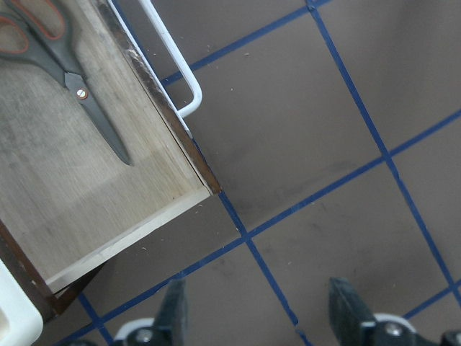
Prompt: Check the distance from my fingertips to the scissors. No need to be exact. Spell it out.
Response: thirty centimetres

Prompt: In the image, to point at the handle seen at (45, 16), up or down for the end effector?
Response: up

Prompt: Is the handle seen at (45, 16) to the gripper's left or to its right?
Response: left

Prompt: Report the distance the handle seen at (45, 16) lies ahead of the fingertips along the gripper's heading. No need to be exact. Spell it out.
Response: eighteen centimetres

